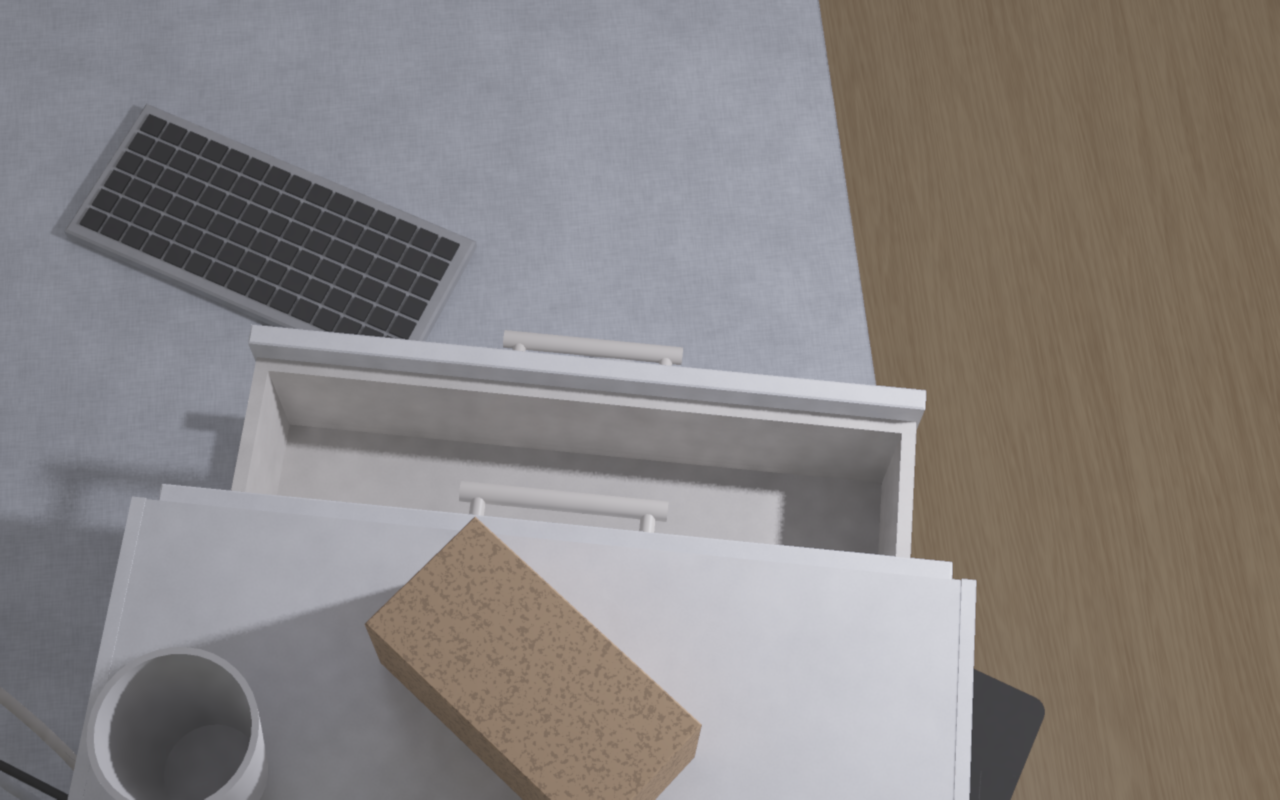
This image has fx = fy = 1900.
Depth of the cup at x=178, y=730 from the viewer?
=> Depth: 0.88 metres.
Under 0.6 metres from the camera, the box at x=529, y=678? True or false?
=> False.
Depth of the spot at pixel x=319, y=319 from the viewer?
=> The spot at pixel x=319, y=319 sits about 1.48 metres away.
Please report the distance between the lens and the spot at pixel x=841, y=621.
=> Looks like 0.92 metres.
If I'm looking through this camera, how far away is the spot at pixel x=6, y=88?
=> It's roughly 1.58 metres from the lens.
